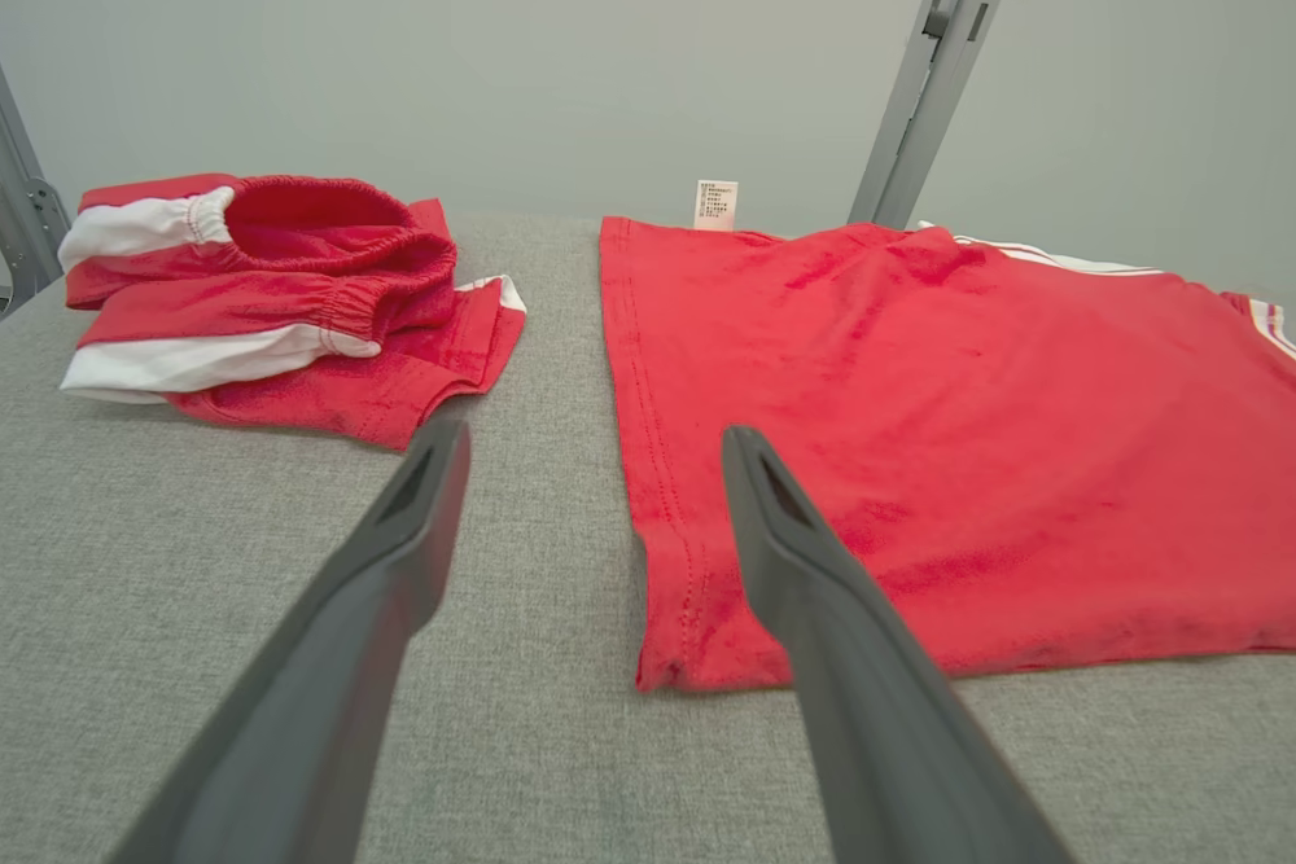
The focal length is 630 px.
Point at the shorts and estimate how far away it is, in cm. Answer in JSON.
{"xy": [276, 302], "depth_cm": 22.6}
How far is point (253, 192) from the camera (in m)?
0.24
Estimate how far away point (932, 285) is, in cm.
36.8
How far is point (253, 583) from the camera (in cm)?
19.4
